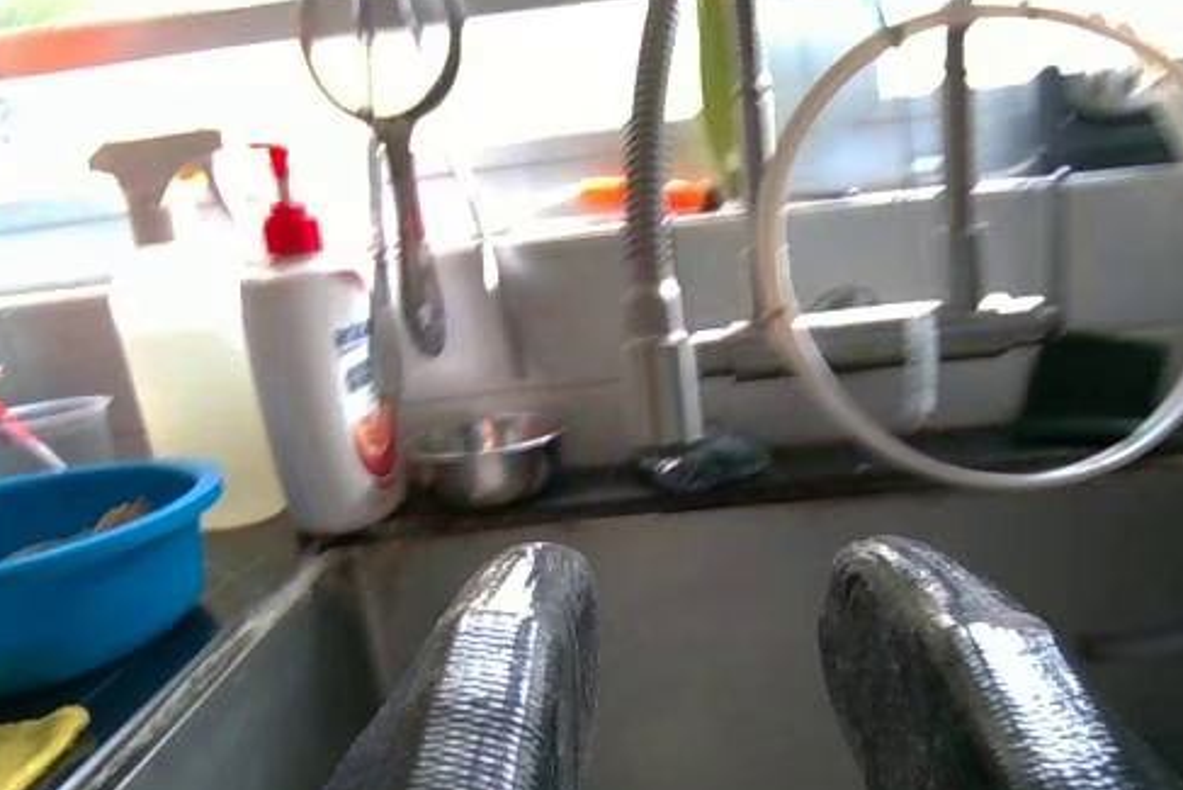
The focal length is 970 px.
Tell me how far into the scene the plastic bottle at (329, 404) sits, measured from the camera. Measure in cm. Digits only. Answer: 47.4
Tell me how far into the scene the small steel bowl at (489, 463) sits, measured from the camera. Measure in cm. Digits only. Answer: 49.7
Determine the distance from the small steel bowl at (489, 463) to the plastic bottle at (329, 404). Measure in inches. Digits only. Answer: 3.3
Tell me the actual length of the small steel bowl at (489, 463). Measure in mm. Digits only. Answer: 80
